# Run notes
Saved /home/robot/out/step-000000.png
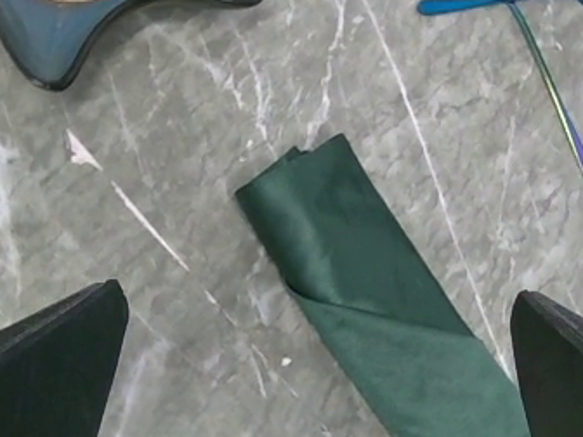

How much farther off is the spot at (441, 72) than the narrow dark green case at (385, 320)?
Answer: 8.0 centimeters
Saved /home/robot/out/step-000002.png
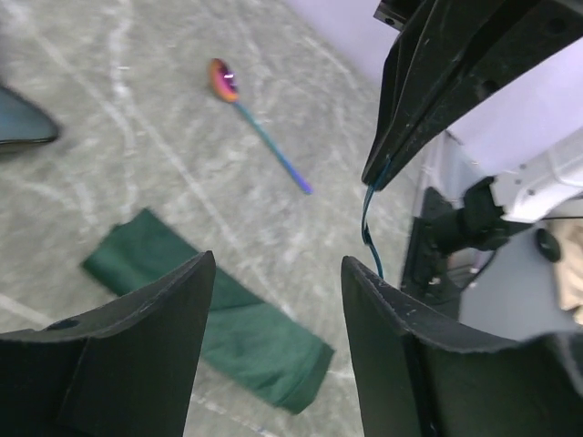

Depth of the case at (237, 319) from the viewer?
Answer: 33.8 centimeters
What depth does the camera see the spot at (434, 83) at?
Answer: 15.6 centimeters
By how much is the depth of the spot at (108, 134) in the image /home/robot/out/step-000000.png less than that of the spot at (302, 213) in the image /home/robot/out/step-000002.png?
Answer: 7.7 centimeters
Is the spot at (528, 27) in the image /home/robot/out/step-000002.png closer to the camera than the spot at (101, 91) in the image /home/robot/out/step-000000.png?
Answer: yes
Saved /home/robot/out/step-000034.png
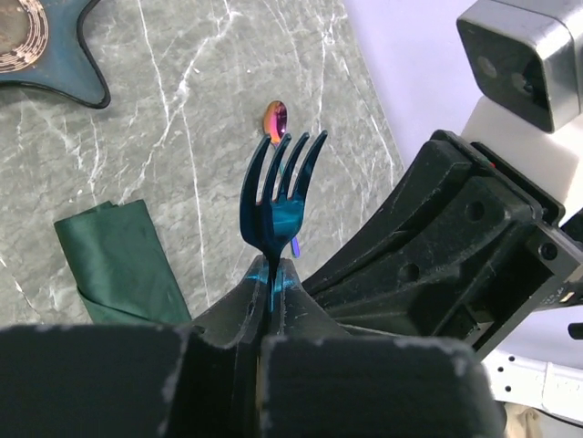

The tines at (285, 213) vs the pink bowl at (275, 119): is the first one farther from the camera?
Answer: no
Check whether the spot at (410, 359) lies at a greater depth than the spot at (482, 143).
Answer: no
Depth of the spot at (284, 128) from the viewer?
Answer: 48.2 centimeters
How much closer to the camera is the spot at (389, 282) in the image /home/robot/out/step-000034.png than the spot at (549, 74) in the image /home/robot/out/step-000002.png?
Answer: 46.3 centimeters
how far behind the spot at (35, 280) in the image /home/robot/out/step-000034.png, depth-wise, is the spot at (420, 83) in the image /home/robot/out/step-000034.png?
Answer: 33.0 centimeters
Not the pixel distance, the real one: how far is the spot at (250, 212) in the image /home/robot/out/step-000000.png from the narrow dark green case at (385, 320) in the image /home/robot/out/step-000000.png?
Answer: 10.0 centimeters
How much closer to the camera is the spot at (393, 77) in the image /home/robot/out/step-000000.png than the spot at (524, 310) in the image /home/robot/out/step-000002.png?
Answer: 21.4 centimeters
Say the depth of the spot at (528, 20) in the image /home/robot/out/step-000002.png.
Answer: 12.2 centimeters
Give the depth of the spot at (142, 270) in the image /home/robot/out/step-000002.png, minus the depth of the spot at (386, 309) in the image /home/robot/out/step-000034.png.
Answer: 14.7 centimeters
